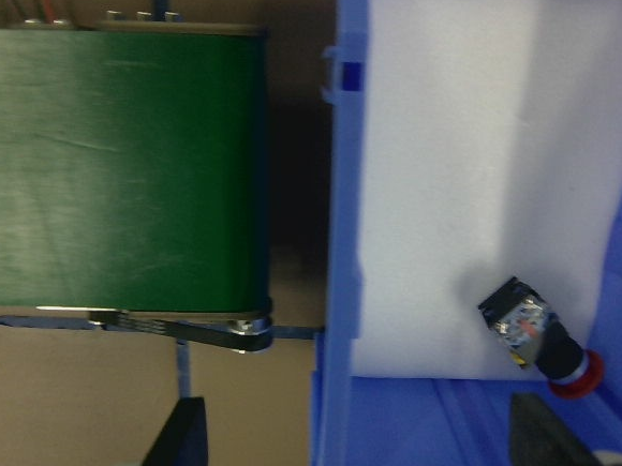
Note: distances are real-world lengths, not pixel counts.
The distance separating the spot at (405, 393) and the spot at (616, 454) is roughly 12.5 cm.
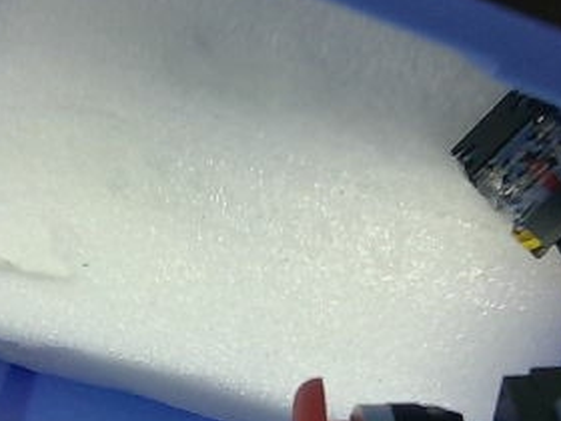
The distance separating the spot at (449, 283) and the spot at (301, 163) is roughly 7.2 cm.
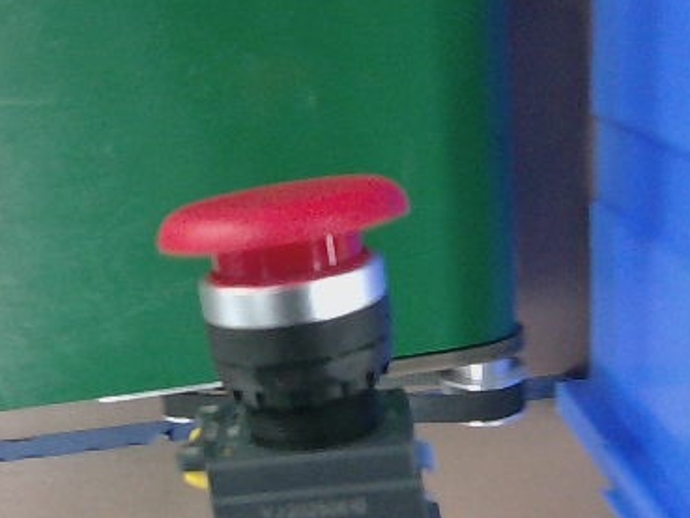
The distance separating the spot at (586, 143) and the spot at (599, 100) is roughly 1.9 cm.
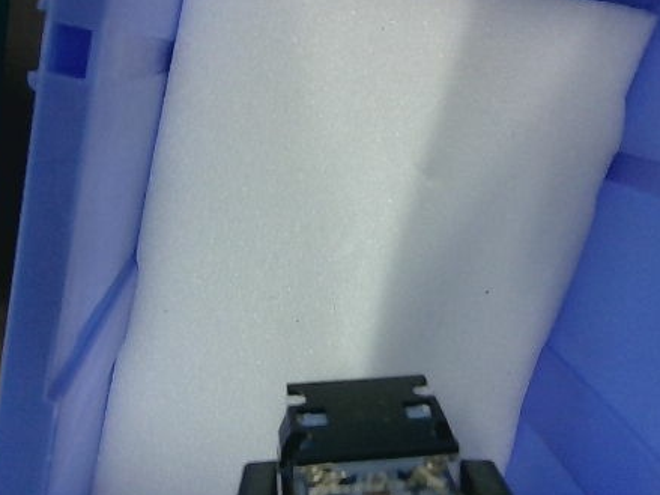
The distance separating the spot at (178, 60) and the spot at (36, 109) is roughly 10.9 cm.
